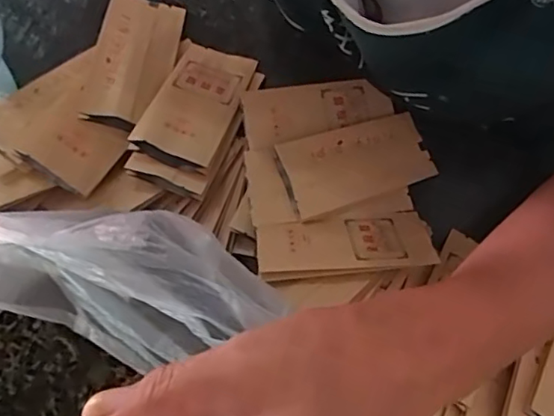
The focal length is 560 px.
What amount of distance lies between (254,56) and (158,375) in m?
0.277

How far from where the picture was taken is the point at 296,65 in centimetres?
41.5

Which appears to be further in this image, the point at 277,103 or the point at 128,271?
the point at 277,103

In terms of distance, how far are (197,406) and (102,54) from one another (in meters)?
0.278

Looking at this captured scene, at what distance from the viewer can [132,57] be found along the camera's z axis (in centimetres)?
39.6

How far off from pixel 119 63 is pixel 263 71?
0.099 metres

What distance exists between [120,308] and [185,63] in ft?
0.698

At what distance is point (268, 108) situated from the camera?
384 millimetres

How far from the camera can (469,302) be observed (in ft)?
0.699

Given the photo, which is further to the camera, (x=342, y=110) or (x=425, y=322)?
(x=342, y=110)

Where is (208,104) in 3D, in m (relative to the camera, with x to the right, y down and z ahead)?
(-0.046, -0.072, 0.389)

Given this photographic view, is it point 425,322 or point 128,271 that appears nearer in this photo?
point 425,322

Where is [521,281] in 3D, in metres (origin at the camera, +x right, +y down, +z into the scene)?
(0.103, 0.031, 0.227)

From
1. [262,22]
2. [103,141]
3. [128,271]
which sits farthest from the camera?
[262,22]

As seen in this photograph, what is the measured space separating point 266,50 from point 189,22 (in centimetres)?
6.3

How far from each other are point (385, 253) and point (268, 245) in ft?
0.234

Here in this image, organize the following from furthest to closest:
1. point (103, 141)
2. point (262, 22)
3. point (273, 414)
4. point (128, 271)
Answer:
1. point (262, 22)
2. point (103, 141)
3. point (128, 271)
4. point (273, 414)

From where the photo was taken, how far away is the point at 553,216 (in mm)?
272

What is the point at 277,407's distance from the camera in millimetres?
185

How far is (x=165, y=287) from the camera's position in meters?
0.229

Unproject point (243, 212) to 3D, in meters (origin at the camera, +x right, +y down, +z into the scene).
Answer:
(-0.021, 0.002, 0.374)

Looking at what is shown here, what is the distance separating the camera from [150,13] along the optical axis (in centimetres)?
42.2

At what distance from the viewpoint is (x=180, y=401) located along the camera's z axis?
198mm
